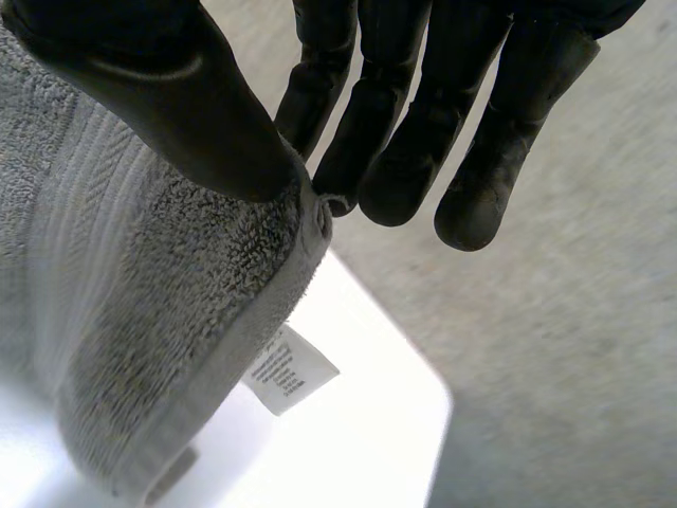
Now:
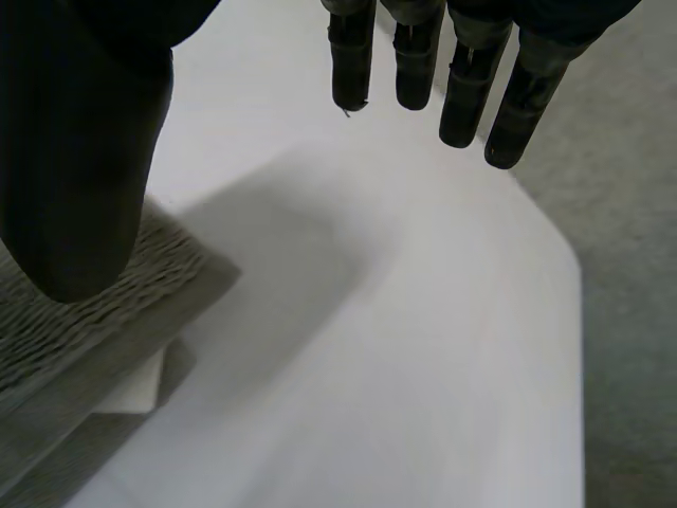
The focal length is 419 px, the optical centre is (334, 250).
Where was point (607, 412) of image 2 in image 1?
out of view
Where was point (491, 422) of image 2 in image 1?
out of view
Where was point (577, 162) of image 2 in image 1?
[445, 331]
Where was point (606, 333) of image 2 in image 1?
[482, 456]
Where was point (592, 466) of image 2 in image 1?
out of view
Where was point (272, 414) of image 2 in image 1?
[222, 493]
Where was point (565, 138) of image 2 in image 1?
[436, 315]
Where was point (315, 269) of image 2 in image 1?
[252, 416]
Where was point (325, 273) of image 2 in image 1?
[257, 418]
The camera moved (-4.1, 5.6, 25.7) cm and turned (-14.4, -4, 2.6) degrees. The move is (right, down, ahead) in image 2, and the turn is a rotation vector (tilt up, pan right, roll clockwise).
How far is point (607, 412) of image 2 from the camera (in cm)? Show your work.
In image 1: out of view, so can't triangulate
Depth by eye ≈ 69.7 cm
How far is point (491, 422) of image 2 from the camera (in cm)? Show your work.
In image 1: out of view, so can't triangulate
Depth by eye ≈ 27.8 cm
